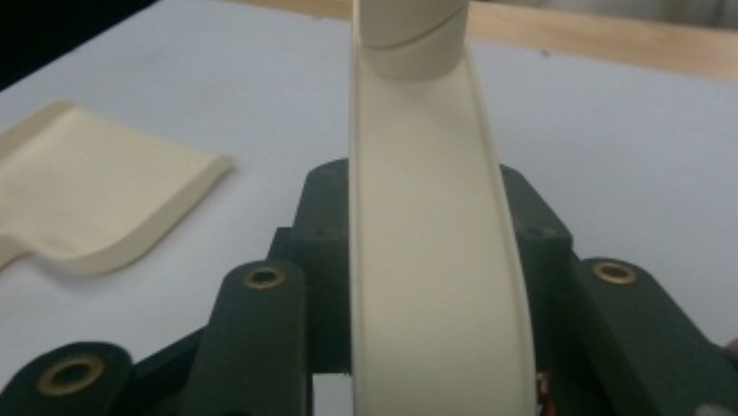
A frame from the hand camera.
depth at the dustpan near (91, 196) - 0.29 m
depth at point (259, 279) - 0.07 m
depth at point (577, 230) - 0.22 m
